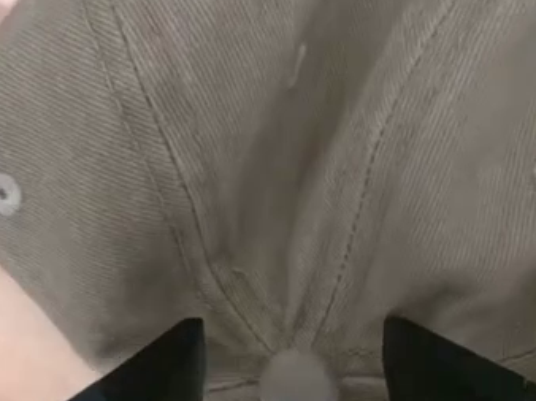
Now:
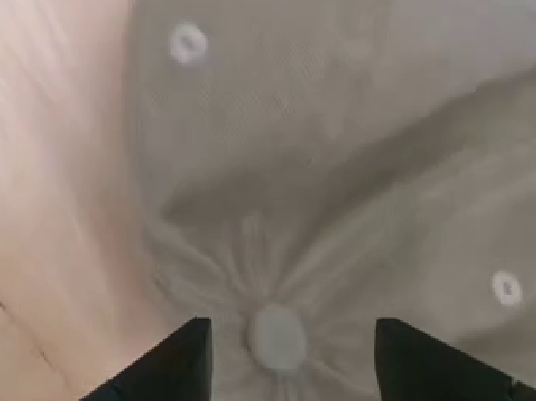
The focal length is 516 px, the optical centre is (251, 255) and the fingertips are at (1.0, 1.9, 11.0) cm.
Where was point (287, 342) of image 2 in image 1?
[308, 393]
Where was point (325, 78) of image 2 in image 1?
[129, 135]
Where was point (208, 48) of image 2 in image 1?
[19, 186]
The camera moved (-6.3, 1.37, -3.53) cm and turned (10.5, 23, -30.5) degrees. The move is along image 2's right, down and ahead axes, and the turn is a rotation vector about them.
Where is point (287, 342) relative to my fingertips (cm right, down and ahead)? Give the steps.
In image 1: (308, 393)
Lens distortion: small
Corrected for the turn = (308, 393) rotated by (-10.5, -23, 30.5) degrees = (-17, 463)
Disparity in x = -17 - 287 = -304 px
Pixels from centre = -17 - 251 = -268 px
Depth = (focal length * move right - pixels from centre * move ahead) / disparity = (516 * (-6.3) - (-268) * (-3.53)) / (-304) = (-3250.8 - 946.04) / (-304) = -4196.84 / (-304) = 13.8 cm
Right of the camera = (x - centre x) * depth / focal length = (287 - 251) * 13.8 / 516 = 1.0 cm
Down from the camera = (y - centre y) * depth / focal length = (342 - 255) * 13.8 / 516 = 2.3 cm
From the fingertips = (right, down, depth) - fingertips = (1.0, 2.3, 13.8) - (1.0, 1.9, 11.0) = (0.0, 0.4, 2.8) cm
Between the fingers? no
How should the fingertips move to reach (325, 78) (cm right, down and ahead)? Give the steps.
In image 1: (129, 135)
Lens distortion: small
Corrected for the turn = (129, 135) rotated by (-10.5, -23, 30.5) degrees = (-36, 108)
Disparity in x = -36 - 325 = -361 px
Pixels from centre = -36 - 251 = -287 px
Depth = (focal length * move right - pixels from centre * move ahead) / disparity = (516 * (-6.3) - (-287) * (-3.53)) / (-361) = (-3250.8 - 1013.11) / (-361) = -4263.91 / (-361) = 11.8 cm
Right of the camera = (x - centre x) * depth / focal length = (325 - 251) * 11.8 / 516 = 1.7 cm
Down from the camera = (y - centre y) * depth / focal length = (78 - 255) * 11.8 / 516 = -4.0 cm
From the fingertips = (right, down, depth) - fingertips = (1.7, -4.0, 11.8) - (1.0, 1.9, 11.0) = (0.7, -5.9, 0.8) cm
Between the fingers? no
